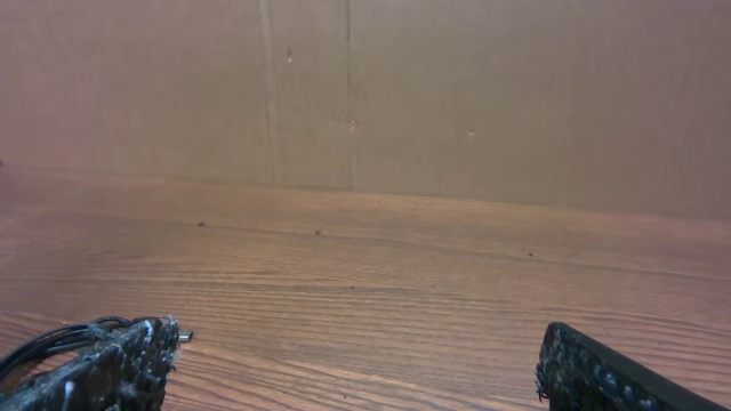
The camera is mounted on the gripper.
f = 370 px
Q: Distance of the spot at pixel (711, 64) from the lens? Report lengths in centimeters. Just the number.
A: 48.0
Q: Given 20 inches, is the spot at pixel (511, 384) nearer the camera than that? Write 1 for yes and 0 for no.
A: 1
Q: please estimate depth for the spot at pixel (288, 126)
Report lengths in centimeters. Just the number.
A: 64.2
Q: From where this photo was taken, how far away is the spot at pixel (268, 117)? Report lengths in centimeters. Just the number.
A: 64.4
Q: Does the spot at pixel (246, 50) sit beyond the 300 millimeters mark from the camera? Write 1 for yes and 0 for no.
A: 1
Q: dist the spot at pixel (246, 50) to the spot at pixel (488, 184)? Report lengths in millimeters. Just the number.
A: 454
